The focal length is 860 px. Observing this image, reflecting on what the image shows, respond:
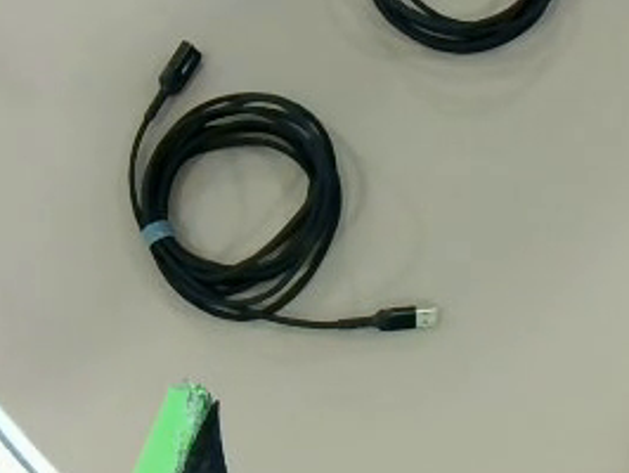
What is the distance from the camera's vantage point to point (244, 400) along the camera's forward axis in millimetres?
494

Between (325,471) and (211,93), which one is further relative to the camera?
(211,93)

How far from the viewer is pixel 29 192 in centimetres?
53.8

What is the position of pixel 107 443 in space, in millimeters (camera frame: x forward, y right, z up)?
(489, -123, -121)

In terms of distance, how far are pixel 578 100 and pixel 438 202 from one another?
0.12 m

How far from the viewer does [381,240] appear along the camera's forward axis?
52.0 cm

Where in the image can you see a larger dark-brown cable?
[237,204]

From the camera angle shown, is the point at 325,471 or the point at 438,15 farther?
the point at 438,15

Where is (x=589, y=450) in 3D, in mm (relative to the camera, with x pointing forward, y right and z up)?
(476, 158, -127)

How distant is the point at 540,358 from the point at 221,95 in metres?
0.26

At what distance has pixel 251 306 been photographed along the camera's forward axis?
49.9 cm

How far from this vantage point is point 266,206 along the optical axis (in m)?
0.53

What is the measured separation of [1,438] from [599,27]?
537 mm

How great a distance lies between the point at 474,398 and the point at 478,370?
0.02 m

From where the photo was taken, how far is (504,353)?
1.626 ft

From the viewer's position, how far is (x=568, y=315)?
0.50 metres

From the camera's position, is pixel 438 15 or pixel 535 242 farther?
pixel 438 15

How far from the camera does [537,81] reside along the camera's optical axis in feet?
1.80
